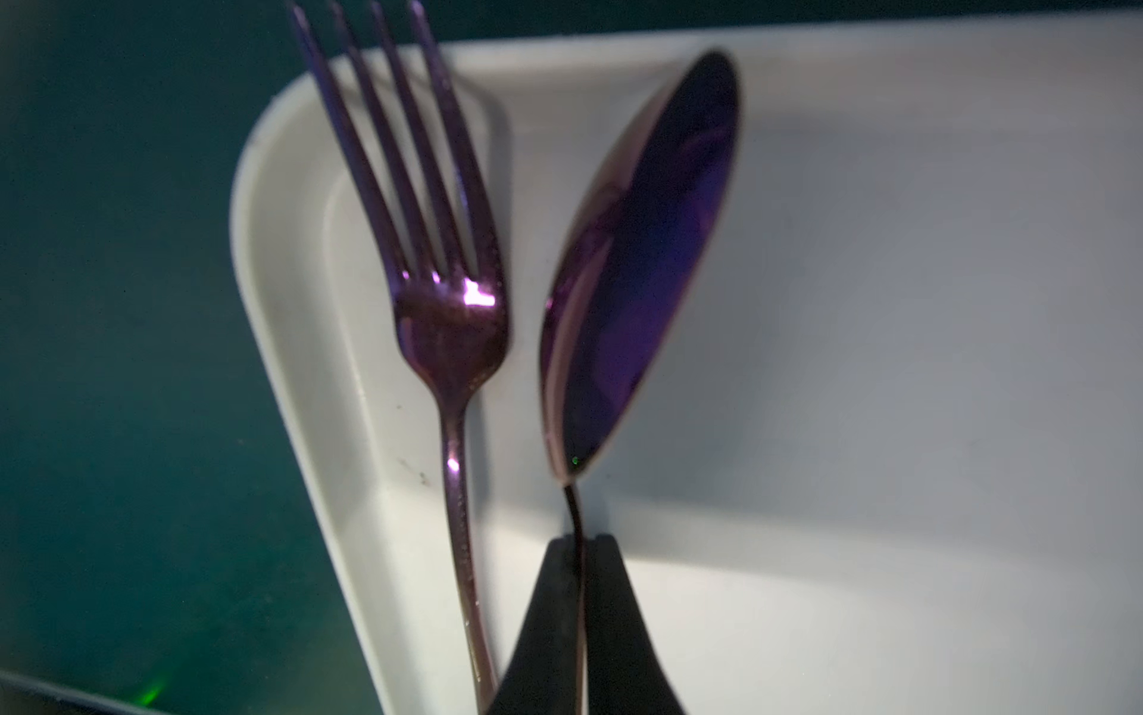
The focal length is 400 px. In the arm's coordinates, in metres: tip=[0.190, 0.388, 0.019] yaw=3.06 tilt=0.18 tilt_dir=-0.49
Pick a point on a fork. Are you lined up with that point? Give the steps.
Fork: at (450, 321)
Going straight down, the gripper lands at: (594, 551)
Error right in the image ≈ -0.028 m
Error up in the image ≈ 0.058 m
Image right, in the arm's axes = (cos(yaw), sin(yaw)) = (cos(3.06), sin(3.06)) = (-0.997, 0.082)
Image up, in the arm's axes = (-sin(yaw), cos(yaw)) = (-0.082, -0.997)
Move = error right × image right + error up × image up = -0.028 × (-0.997, 0.082) + 0.058 × (-0.082, -0.997) = (0.023, -0.060) m
Goal = tip + move = (0.190, 0.388) + (0.023, -0.060) = (0.213, 0.328) m
Length of the move = √(0.023² + (-0.060)²) = 0.064 m
Lined up (within 0.02 m)? 0.064 ≥ 0.02, so no
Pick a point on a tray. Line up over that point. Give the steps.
Tray: at (865, 371)
Going straight down, the gripper lands at: (594, 551)
Error right in the image ≈ 0.048 m
Error up in the image ≈ 0.052 m
Image right, in the arm's axes = (cos(yaw), sin(yaw)) = (cos(3.06), sin(3.06)) = (-0.997, 0.082)
Image up, in the arm's axes = (-sin(yaw), cos(yaw)) = (-0.082, -0.997)
Move = error right × image right + error up × image up = 0.048 × (-0.997, 0.082) + 0.052 × (-0.082, -0.997) = (-0.052, -0.048) m
Goal = tip + move = (0.190, 0.388) + (-0.052, -0.048) = (0.138, 0.340) m
Length of the move = √((-0.052)² + (-0.048)²) = 0.071 m
Already lined up (within 0.02 m)? 0.071 ≥ 0.02, so no
